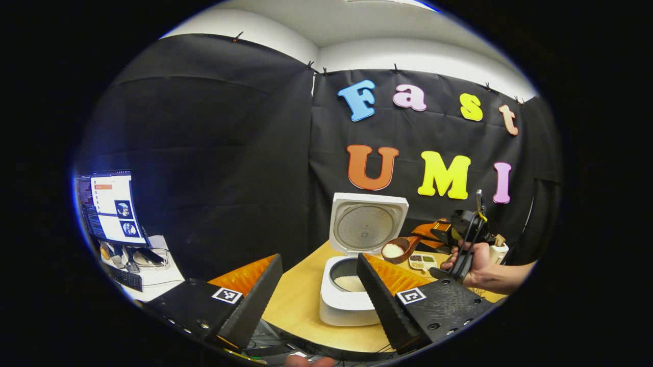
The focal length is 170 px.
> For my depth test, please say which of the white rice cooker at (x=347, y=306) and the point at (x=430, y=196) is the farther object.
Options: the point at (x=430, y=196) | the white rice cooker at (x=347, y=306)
the point at (x=430, y=196)
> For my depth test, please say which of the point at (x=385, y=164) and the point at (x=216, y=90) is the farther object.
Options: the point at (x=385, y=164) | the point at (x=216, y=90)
the point at (x=385, y=164)
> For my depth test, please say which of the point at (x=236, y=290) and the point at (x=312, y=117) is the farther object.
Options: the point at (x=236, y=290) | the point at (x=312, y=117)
the point at (x=312, y=117)
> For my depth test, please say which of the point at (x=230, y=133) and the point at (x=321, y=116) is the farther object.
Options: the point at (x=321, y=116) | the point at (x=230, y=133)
the point at (x=321, y=116)
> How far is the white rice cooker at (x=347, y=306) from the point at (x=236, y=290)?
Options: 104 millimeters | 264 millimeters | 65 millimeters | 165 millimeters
264 millimeters
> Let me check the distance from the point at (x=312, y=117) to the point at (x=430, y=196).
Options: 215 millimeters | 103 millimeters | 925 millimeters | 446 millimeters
925 millimeters
